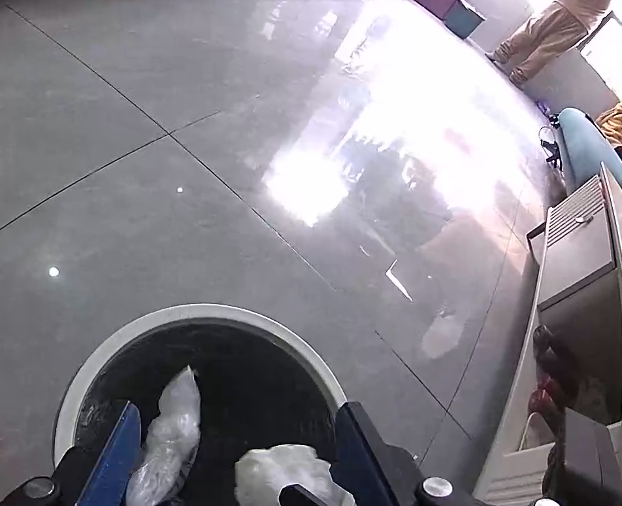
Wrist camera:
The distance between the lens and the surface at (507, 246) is 120.5 cm.
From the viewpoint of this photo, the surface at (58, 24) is 81.8 cm away.
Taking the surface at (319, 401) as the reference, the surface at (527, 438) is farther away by 25.0 cm.
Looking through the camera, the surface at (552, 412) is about 64.4 cm away.
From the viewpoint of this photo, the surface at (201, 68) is 93.7 cm away.
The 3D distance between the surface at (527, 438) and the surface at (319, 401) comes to 50.2 cm.
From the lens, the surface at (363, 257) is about 83.2 cm away.
